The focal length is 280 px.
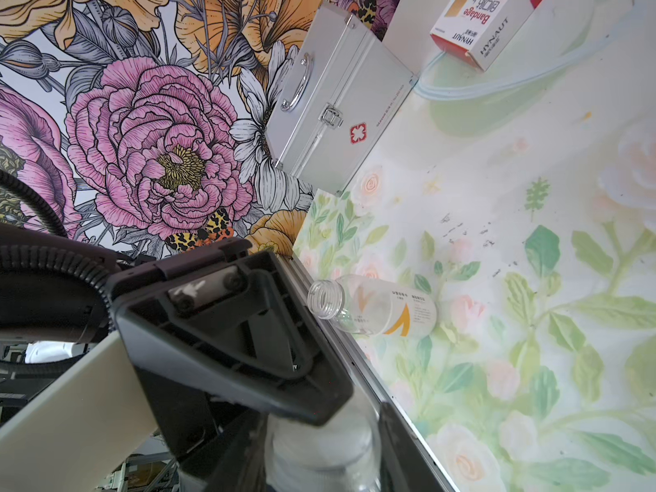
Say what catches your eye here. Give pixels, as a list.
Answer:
- white bottle cap (319, 451)

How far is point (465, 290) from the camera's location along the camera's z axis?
0.36 meters

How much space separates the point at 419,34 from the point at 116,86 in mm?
564

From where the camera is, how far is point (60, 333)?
14.9cm

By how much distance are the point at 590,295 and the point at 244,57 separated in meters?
0.66

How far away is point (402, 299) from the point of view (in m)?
0.33

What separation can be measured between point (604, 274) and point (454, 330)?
6.19 inches

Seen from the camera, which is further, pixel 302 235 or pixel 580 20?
pixel 302 235

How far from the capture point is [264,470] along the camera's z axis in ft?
0.26

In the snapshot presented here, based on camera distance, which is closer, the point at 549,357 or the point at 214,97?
the point at 549,357

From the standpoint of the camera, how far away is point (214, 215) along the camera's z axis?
0.68 metres

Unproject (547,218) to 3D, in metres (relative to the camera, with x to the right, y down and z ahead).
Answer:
(0.240, -0.027, 0.307)

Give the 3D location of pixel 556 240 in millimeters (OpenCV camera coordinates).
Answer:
(242, -5, 297)

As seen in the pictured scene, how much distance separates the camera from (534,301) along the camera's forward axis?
11.80 inches

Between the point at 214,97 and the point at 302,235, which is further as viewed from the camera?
the point at 302,235

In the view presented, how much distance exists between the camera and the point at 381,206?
0.51 metres

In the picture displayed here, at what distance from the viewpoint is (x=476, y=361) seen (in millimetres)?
330

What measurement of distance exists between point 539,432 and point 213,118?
2.299 ft
